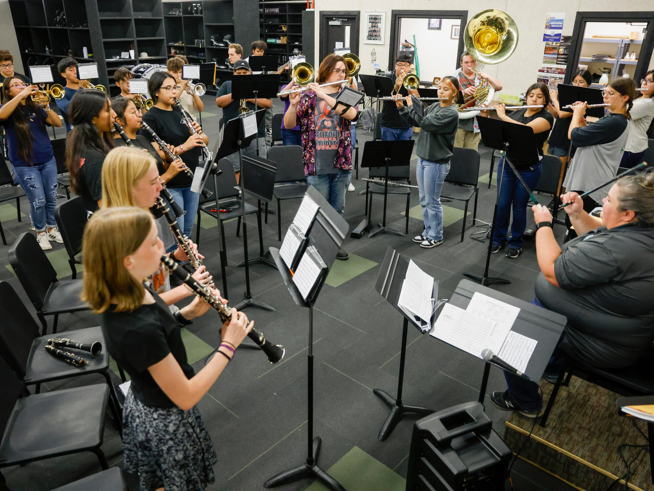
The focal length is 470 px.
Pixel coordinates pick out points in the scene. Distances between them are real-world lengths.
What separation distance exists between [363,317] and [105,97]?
244cm

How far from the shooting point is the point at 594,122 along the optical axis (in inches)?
167

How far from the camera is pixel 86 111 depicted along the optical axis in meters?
3.01

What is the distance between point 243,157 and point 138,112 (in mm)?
1162

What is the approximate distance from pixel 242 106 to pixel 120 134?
2.63 meters

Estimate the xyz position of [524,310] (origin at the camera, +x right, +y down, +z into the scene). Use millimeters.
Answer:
(921, 303, 2203)

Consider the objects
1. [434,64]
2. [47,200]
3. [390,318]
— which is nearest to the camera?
[390,318]

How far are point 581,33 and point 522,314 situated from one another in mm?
6735

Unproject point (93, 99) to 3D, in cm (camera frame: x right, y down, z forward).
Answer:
(-149, -93, 301)

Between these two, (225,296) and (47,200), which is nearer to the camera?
(225,296)

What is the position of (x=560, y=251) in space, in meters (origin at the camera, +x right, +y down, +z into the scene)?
(1.27, 0.03, 2.57)

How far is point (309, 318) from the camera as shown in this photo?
2.08 metres

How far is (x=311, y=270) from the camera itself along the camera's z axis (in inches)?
78.9

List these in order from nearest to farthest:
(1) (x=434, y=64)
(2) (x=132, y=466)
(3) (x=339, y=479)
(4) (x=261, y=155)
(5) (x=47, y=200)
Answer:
1. (2) (x=132, y=466)
2. (3) (x=339, y=479)
3. (5) (x=47, y=200)
4. (4) (x=261, y=155)
5. (1) (x=434, y=64)

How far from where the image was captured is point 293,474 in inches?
95.7

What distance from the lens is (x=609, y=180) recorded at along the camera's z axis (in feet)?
13.5

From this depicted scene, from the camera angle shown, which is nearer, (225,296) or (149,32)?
(225,296)

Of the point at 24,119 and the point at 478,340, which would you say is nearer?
the point at 478,340

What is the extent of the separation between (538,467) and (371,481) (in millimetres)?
933

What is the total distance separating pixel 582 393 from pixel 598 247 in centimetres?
109

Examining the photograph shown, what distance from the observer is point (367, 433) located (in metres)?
2.75

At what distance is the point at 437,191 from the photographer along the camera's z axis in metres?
4.74

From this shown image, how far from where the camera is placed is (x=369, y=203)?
5457mm
